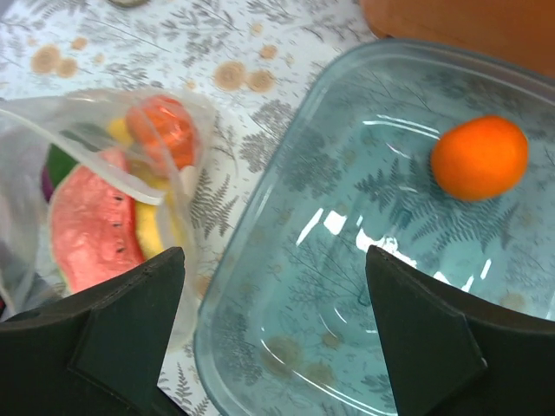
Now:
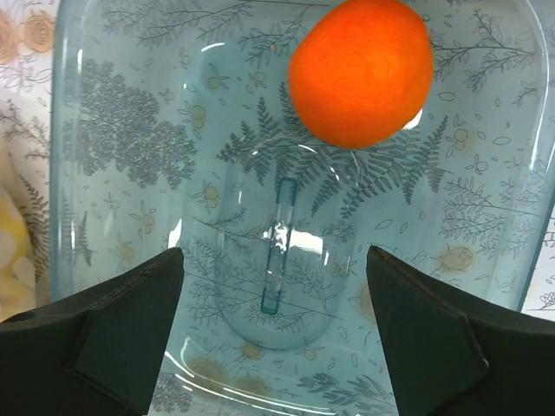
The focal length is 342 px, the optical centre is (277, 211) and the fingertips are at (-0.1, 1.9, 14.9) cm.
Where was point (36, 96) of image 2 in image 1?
[238, 114]
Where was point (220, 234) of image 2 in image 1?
[338, 239]
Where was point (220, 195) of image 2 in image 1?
[348, 211]
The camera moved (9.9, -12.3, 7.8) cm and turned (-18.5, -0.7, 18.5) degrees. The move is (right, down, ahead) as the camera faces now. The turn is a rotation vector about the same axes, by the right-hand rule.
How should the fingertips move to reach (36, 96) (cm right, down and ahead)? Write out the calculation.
Same point in image 1: (238, 114)
Lens distortion: small
Corrected for the turn = (238, 114) rotated by (18.5, 0.7, -18.5) degrees = (184, 1)
Shift in x = 184 − 36 = 148 px
Pixels from centre = 184 − 277 = -93 px
Depth = (focal length × move right − pixels from centre × move ahead) ÷ shift = (342 × 9.9 − (-93) × 7.8) ÷ 148 = (3385.8 − (-725.4)) ÷ 148 = 4111.2 ÷ 148 = 27.8 cm
Right of the camera ≈ -19.9 cm
Down from the camera ≈ -9.5 cm
Offset = (right, down, depth) − fingertips = (-19.9, -9.5, 27.8) − (-0.1, 1.9, 14.9) = (-19.8, -11.4, 12.9) cm
Between the fingers? no
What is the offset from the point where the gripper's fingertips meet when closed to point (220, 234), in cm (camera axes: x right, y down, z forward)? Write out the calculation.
Same point in image 1: (338, 239)
Lens distortion: small
Corrected for the turn = (338, 239) rotated by (18.5, 0.7, -18.5) degrees = (332, 106)
Shift in y = 106 − 234 = -128 px
Pixels from centre = 106 − 211 = -105 px
Depth = (focal length × move down − pixels from centre × move ahead) ÷ shift = (342 × (-12.3) − (-105) × 7.8) ÷ (-128) = (-4206.6 − (-819)) ÷ (-128) = -3387.6 ÷ (-128) = 26.5 cm
Right of the camera = (x − centre x) × depth ÷ focal length = (220 − 277) × 26.5 ÷ 342 = -4.4 cm
Down from the camera = (y − centre y) × depth ÷ focal length = (234 − 211) × 26.5 ÷ 342 = 1.8 cm
Offset = (right, down, depth) − fingertips = (-4.4, 1.8, 26.5) − (-0.1, 1.9, 14.9) = (-4.3, -0.1, 11.6) cm
Between the fingers? no
